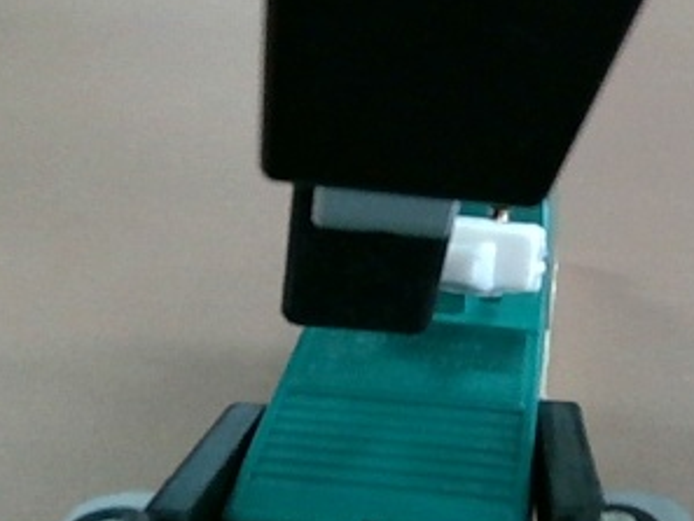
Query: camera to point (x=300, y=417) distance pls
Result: 5.9 in
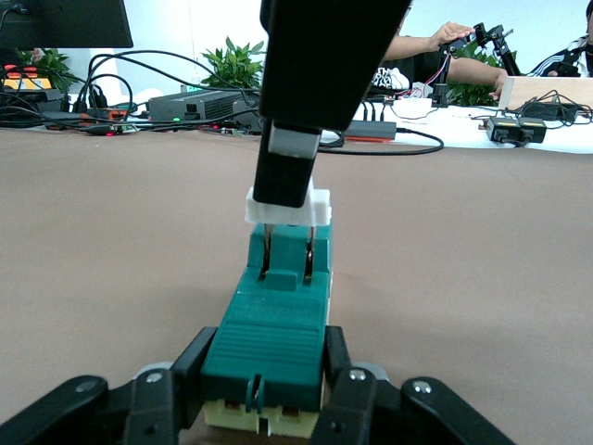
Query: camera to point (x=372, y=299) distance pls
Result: 8.4 in
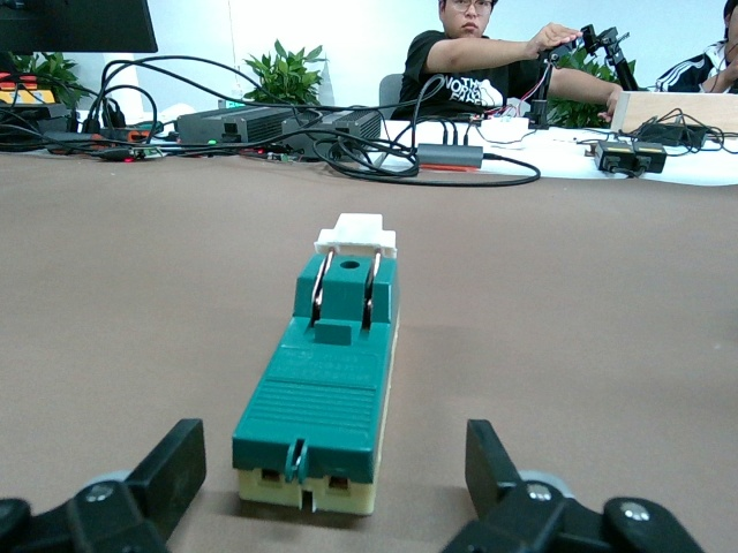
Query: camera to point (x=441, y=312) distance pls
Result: 10.3 in
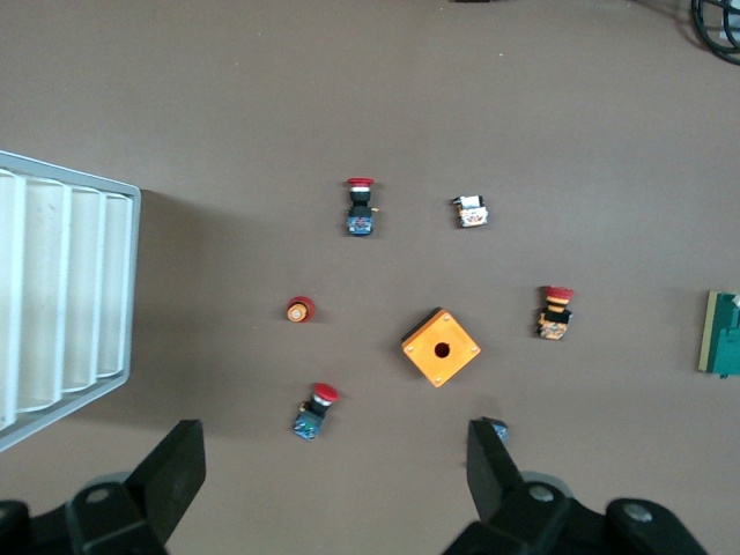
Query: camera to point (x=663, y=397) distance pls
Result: 26.6 in
